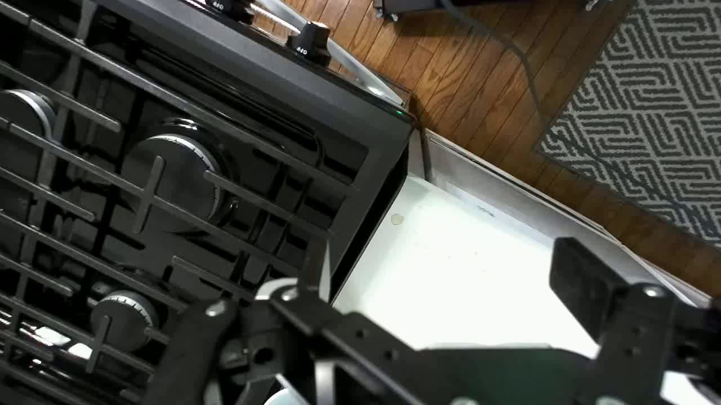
From the surface at (50, 125) to the surface at (75, 154) it is 0.04 m.
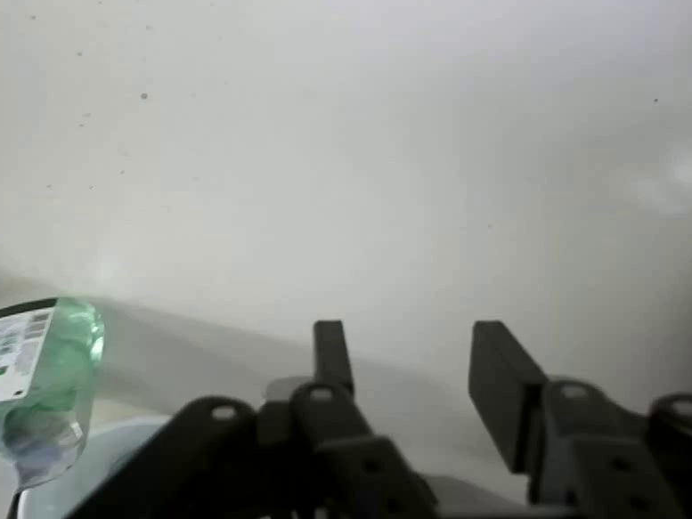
From the surface at (207, 44) to the surface at (222, 91) it is 0.02 m.
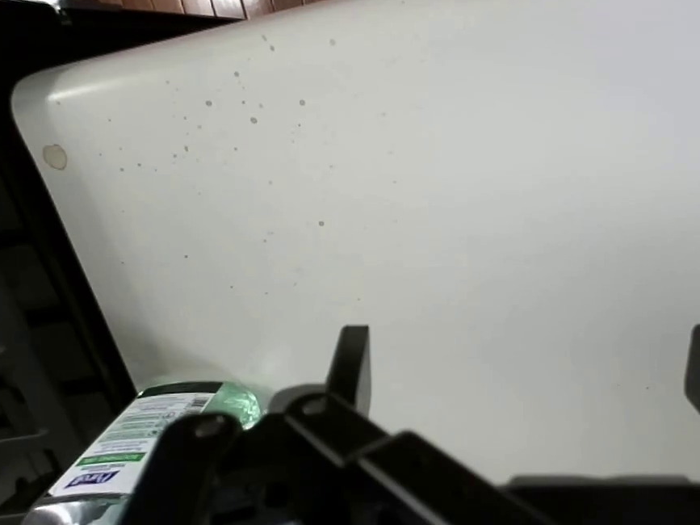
From the surface at (649, 136) to the surface at (224, 204) it is 0.20 m.
